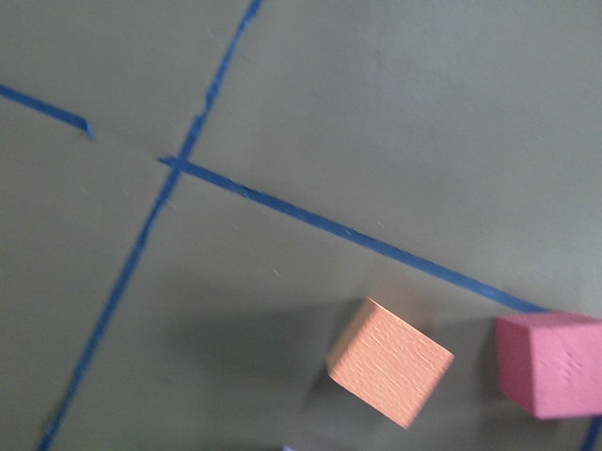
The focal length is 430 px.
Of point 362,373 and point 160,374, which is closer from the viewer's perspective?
point 362,373

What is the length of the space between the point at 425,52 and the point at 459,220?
14.5 cm

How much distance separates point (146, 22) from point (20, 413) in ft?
1.13

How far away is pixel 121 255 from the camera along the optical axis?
1.189ft

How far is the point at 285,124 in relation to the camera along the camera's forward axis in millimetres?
366

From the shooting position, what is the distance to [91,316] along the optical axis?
35.9cm

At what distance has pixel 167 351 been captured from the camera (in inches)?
14.00

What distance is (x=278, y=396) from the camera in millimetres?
351

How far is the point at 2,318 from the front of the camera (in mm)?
361

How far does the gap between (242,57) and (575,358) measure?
1.119 ft

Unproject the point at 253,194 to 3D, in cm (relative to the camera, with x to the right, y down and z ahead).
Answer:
(-4.1, -2.5, 36.3)

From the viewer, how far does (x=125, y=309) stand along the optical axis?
359 millimetres

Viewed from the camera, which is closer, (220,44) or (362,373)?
(362,373)

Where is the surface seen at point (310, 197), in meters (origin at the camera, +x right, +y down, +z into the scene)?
(0.007, -0.022, 0.362)

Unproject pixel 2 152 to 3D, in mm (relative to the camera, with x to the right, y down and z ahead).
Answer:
(-257, -61, 372)

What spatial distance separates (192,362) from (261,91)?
232 mm

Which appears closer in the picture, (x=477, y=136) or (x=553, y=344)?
(x=553, y=344)

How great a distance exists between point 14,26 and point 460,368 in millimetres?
479

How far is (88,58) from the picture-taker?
0.38 m

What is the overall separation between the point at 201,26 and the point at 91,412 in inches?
13.22

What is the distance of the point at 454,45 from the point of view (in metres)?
0.37
